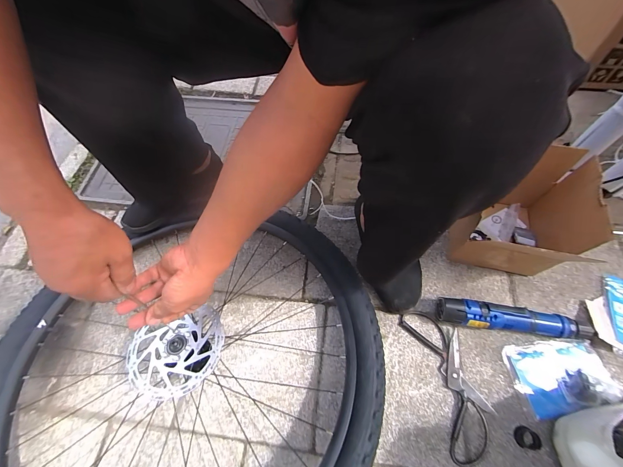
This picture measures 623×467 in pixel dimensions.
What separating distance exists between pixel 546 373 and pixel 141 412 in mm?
733

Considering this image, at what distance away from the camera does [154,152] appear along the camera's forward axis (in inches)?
21.54

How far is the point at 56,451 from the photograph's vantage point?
47.5 centimetres

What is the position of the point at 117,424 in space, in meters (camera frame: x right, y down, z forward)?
(-0.343, 0.337, 0.494)

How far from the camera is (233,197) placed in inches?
12.39

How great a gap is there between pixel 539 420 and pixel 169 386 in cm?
61.2

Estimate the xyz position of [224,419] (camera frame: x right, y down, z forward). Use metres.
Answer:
(-0.154, 0.330, 0.494)

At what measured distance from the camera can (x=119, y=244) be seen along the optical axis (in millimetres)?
326

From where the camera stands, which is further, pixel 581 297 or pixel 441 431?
pixel 581 297

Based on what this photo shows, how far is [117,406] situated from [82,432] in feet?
0.206

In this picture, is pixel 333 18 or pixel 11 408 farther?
pixel 11 408

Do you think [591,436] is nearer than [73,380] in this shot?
Yes

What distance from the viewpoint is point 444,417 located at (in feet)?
1.582

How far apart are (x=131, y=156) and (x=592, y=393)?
0.892 meters

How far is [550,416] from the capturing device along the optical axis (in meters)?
0.477

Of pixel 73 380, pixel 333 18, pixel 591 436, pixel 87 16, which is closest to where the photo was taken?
pixel 333 18

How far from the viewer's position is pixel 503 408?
1.593 feet

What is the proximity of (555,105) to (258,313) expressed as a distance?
0.541 metres

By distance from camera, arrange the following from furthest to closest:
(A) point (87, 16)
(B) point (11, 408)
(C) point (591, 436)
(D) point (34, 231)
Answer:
(B) point (11, 408)
(C) point (591, 436)
(A) point (87, 16)
(D) point (34, 231)

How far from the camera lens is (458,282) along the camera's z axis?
1.922ft

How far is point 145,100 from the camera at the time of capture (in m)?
0.437

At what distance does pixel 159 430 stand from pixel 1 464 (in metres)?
0.203

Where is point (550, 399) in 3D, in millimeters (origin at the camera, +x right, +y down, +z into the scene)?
(413, 288, 484)
